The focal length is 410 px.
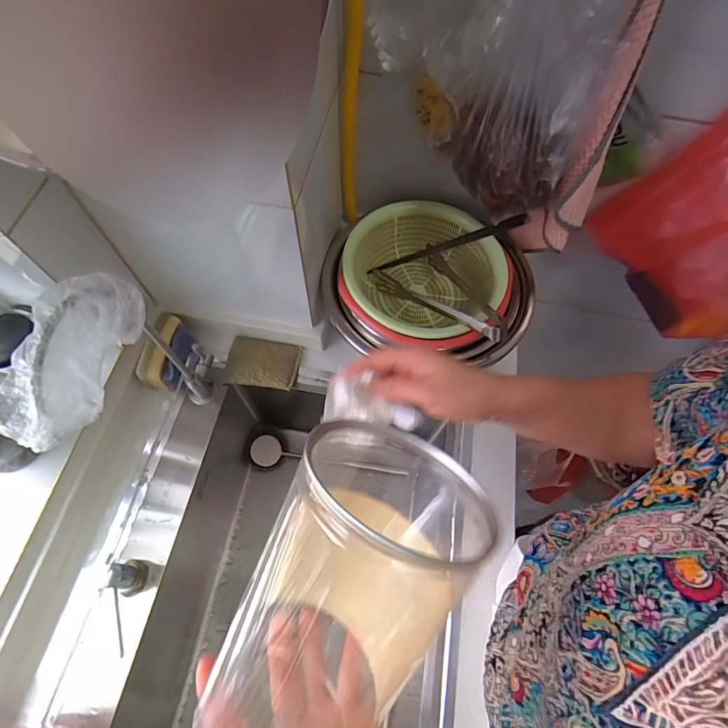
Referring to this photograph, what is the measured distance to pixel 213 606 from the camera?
703 millimetres

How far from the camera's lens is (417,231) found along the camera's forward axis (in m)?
0.682

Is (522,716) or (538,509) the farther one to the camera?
(538,509)

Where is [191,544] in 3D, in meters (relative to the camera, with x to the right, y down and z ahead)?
(-0.309, 0.324, 0.735)

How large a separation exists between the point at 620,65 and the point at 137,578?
0.793 m

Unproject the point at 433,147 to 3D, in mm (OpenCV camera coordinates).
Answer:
(96, -301, 570)

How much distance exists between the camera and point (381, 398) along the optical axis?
36.8 centimetres

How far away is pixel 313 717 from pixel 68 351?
33.3cm

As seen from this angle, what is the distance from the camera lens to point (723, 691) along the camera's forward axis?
17.7cm

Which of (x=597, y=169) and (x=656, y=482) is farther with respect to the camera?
(x=597, y=169)

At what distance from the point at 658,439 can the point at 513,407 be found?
0.487 ft

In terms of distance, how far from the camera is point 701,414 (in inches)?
11.10

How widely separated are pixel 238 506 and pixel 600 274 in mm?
823

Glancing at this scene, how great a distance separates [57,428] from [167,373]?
0.939 ft

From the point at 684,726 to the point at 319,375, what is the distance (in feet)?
1.783

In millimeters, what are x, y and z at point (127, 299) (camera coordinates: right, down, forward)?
(-228, -62, 395)

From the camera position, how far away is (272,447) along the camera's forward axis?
78.4 centimetres

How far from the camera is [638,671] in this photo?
0.674 feet

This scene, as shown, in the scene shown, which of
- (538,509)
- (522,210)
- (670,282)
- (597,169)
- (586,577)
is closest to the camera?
(586,577)

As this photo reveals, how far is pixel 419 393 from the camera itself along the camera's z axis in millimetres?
340

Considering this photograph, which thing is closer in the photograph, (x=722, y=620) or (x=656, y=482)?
(x=722, y=620)

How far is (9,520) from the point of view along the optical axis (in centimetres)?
56.9

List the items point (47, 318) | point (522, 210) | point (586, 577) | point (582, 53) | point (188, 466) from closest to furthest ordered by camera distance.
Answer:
point (586, 577)
point (47, 318)
point (582, 53)
point (522, 210)
point (188, 466)
